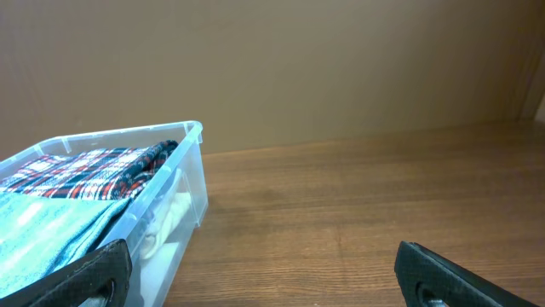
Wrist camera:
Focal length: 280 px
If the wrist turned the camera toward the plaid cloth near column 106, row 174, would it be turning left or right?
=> Left.
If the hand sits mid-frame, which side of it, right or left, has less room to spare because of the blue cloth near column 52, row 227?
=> Left.
